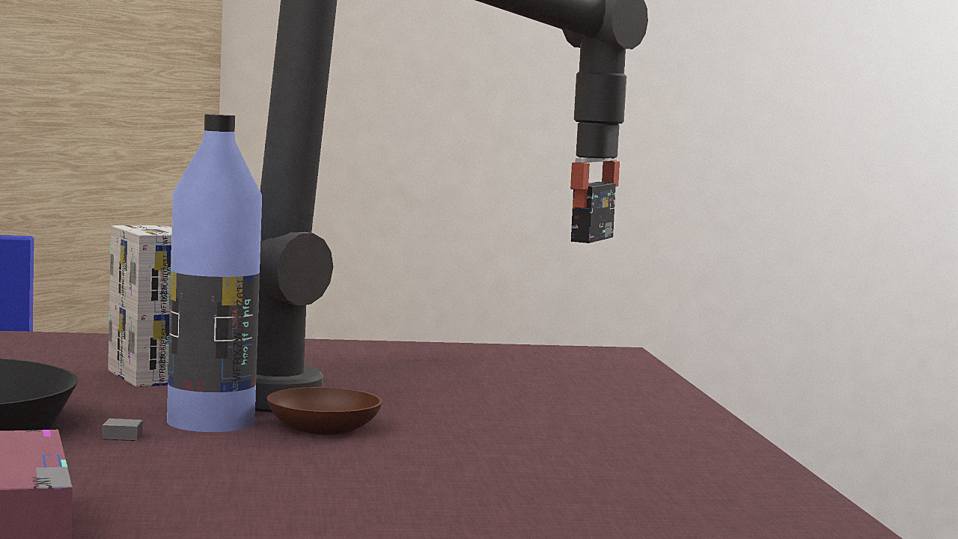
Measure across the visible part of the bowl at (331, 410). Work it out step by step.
True size ≈ 10.5 cm
Edges: (272, 410), (378, 410)
Size in pixels = 378 − 272 = 106 px
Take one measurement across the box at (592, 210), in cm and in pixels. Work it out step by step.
True size ≈ 8.0 cm
Edges: (591, 242), (594, 181)
Size in pixels = √((594 − 591)² + (242 − 181)²) = 61 px
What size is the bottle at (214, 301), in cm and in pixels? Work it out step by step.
True size ≈ 31.3 cm
Edges: (211, 431), (219, 114)
Size in pixels = √((219 − 211)² + (431 − 114)²) = 317 px
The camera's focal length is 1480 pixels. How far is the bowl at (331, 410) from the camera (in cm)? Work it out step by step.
Depth = focal length × true size ÷ size in pixels = 1480 × 10.5 ÷ 106 = 146.6 cm
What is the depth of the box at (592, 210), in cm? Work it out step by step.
Depth = focal length × true size ÷ size in pixels = 1480 × 8.0 ÷ 61 = 194.1 cm
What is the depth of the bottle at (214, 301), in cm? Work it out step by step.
Depth = focal length × true size ÷ size in pixels = 1480 × 31.3 ÷ 317 = 146.1 cm
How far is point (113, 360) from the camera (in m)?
1.719
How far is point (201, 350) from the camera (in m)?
1.456
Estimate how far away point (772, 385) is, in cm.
384.1
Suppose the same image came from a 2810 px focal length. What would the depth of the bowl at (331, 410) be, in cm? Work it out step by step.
Depth = focal length × true size ÷ size in pixels = 2810 × 10.5 ÷ 106 = 278.3 cm
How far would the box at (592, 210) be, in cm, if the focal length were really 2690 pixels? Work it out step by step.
Depth = focal length × true size ÷ size in pixels = 2690 × 8.0 ÷ 61 = 352.8 cm
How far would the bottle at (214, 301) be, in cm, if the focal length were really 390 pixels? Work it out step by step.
Depth = focal length × true size ÷ size in pixels = 390 × 31.3 ÷ 317 = 38.5 cm
